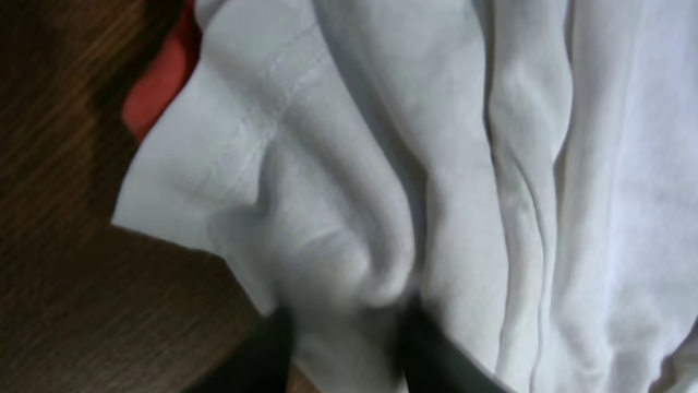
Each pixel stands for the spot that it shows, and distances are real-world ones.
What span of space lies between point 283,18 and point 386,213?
47mm

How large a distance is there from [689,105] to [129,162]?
6.57 inches

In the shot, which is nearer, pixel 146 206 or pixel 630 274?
pixel 146 206

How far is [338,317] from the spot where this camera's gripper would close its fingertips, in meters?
0.011

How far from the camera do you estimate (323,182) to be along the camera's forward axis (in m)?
0.080

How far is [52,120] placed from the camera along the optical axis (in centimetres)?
9.0

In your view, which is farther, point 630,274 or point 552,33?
point 630,274

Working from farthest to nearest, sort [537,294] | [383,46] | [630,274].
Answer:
[630,274]
[537,294]
[383,46]

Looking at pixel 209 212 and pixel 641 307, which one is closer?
pixel 209 212

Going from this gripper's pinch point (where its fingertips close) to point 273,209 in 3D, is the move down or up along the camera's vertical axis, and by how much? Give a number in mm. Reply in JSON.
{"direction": "up", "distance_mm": 32}

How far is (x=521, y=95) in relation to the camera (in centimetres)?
8.5

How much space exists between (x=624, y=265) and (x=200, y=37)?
14.4 centimetres

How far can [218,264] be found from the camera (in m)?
0.107

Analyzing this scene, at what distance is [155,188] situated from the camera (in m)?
0.081

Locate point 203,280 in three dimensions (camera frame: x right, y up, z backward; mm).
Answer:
(-43, -26, -108)

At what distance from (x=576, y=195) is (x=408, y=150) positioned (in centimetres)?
5.6

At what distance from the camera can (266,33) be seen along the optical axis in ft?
0.237

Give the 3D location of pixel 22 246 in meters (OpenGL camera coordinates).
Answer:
(-0.089, -0.014, -0.096)

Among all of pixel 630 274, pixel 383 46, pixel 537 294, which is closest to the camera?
pixel 383 46

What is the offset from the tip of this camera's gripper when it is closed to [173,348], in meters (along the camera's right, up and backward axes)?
(-0.054, -0.014, -0.017)

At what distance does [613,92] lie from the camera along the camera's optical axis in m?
0.093

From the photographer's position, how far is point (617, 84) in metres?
0.093

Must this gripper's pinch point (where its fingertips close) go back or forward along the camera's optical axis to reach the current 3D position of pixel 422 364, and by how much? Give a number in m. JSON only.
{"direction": "back", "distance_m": 0.025}

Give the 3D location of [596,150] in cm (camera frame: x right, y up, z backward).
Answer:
(6.9, 1.2, -9.6)

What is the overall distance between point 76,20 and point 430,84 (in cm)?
8.6

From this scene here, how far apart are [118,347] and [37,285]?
0.029m

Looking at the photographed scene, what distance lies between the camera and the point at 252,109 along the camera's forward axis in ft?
0.254
